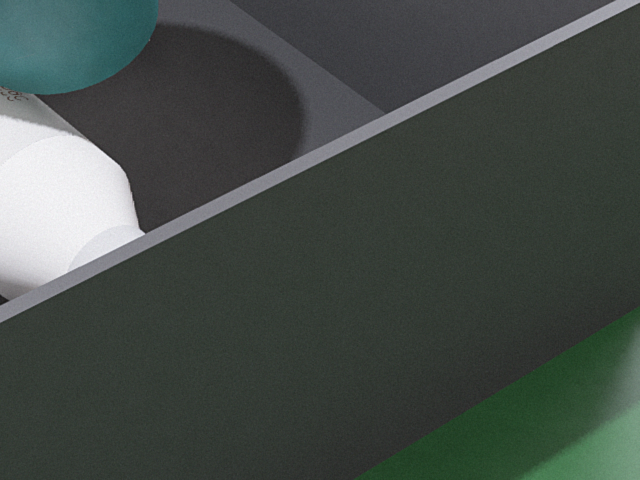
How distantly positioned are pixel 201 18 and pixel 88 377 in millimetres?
284

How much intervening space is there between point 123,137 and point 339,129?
0.231 feet

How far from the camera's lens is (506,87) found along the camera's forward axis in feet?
1.78

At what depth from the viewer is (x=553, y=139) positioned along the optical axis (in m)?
0.57

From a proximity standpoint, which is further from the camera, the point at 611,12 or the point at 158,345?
the point at 611,12

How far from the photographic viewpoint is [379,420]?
587 millimetres

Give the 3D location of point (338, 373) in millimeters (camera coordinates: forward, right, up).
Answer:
(561, 5, -35)

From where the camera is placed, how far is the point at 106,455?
51.2 cm

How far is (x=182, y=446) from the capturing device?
531 millimetres

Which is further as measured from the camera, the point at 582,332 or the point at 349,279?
the point at 582,332

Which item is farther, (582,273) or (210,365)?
(582,273)

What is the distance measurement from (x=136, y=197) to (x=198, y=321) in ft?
0.57

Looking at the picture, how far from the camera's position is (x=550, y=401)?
0.62 meters

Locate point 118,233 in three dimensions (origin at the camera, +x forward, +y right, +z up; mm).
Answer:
(603, -56, 2)

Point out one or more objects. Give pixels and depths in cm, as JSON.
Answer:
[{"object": "bottle", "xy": [54, 197], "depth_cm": 60.5}]

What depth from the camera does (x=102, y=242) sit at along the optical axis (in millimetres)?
600

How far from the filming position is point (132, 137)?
0.70 meters

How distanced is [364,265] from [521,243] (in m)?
0.06
